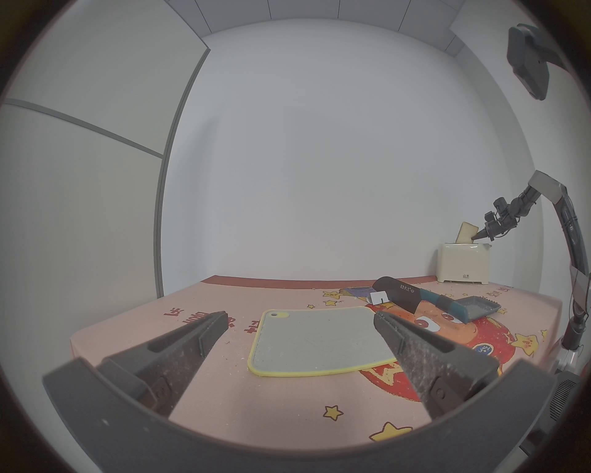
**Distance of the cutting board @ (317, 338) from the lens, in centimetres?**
About 24.8 cm.

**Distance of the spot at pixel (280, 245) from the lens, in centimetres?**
About 65.3 cm.

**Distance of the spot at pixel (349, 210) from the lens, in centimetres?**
About 64.7 cm.

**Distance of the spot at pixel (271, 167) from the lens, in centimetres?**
About 66.0 cm.

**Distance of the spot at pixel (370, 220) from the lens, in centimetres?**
About 64.3 cm.

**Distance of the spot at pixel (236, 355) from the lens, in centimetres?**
About 19.5 cm.

